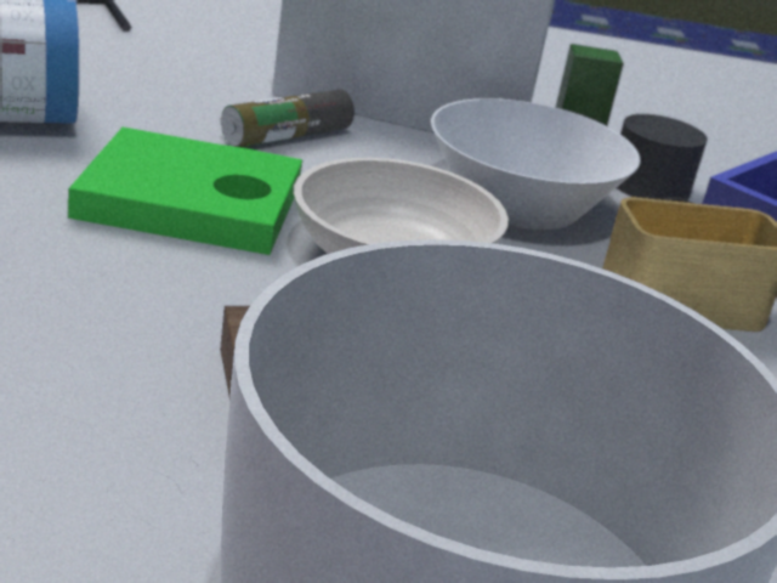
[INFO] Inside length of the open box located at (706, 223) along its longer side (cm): 6.4
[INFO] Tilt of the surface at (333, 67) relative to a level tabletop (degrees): 90
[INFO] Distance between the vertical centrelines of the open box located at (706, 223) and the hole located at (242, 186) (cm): 19.5
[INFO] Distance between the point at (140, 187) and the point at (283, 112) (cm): 11.3
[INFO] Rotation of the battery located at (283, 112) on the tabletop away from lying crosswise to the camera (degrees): 41
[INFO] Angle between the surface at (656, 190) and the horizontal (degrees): 90
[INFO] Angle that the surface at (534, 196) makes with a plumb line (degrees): 32
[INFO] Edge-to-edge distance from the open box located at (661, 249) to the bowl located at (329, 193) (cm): 4.6
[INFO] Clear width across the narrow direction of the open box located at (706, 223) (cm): 3.4
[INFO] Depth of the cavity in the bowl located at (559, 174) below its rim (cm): 3.2
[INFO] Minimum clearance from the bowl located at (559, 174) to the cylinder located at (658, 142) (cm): 1.5
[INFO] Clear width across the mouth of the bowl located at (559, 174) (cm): 9.8
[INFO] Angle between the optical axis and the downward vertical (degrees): 61
